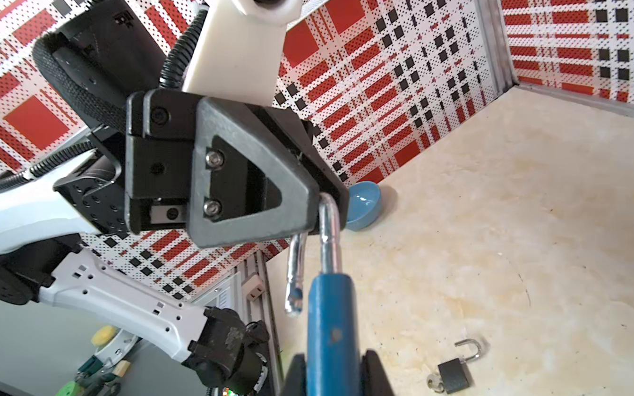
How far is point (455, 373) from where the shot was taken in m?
0.386

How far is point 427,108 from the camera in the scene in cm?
77.3

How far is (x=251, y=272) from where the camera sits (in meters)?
0.771

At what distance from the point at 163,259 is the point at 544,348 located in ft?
2.467

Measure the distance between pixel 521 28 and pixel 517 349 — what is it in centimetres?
62.2

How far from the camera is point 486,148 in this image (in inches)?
25.04

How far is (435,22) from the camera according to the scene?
69.0 cm

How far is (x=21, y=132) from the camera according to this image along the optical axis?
0.594 meters

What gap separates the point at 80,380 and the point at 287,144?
0.967 meters

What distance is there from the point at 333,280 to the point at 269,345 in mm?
551

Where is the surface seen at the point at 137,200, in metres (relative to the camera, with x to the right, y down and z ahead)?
(-0.086, 0.001, 0.157)

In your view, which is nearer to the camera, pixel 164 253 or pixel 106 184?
pixel 106 184

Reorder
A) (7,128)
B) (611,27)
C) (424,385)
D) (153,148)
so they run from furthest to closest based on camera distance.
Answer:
(7,128) > (611,27) > (424,385) > (153,148)

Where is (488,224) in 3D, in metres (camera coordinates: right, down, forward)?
(0.284, 0.041, 0.514)

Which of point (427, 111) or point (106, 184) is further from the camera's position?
point (427, 111)

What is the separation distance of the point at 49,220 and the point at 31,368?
791mm

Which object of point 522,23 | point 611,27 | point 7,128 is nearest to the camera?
point 611,27

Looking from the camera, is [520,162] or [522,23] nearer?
[520,162]

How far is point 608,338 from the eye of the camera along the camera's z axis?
33.6 cm

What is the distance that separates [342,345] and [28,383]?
1134 millimetres

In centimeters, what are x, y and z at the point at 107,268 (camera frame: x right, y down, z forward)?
(-27.9, 8.8, 43.7)

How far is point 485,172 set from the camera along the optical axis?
0.591m

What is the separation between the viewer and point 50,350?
0.813 m
